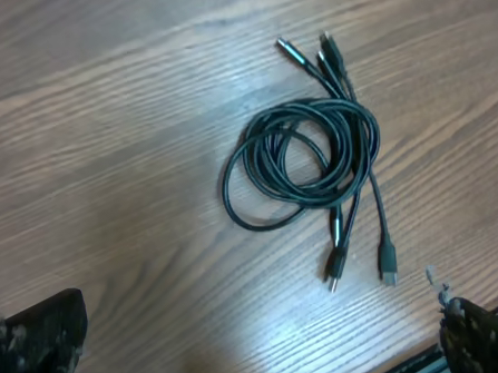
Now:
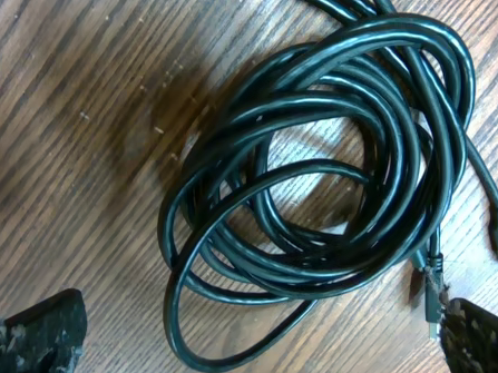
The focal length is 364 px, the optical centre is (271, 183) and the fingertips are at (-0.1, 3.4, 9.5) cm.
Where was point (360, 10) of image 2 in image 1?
[342, 96]
